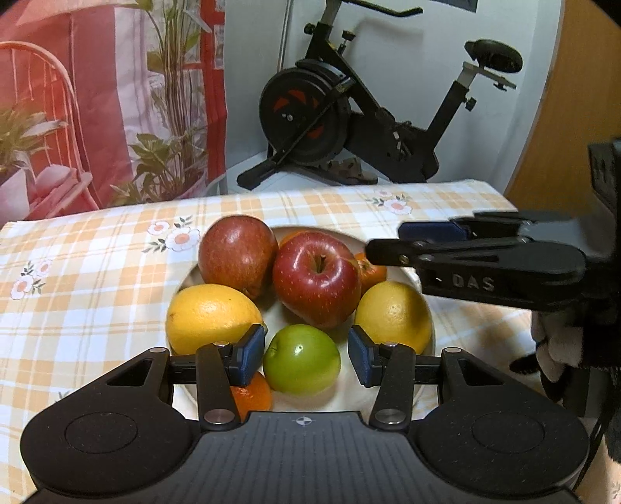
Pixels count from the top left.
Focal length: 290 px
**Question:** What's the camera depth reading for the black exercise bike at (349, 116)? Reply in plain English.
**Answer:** 106.7 cm, roughly.

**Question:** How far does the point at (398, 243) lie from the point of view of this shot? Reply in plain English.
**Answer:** Roughly 18.1 cm from the viewpoint.

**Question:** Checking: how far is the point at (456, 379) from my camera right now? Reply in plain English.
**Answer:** I'd say 7.3 cm.

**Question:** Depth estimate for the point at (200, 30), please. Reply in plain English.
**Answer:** I'd say 54.7 cm.

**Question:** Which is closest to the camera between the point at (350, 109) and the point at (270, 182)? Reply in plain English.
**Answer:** Pretty sure it's the point at (350, 109).

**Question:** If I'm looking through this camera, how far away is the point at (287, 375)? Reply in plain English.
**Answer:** Looks like 15.4 cm.

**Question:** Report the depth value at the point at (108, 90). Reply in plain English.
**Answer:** Roughly 41.4 cm.

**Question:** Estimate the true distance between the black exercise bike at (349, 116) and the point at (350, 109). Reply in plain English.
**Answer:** About 3.2 cm.

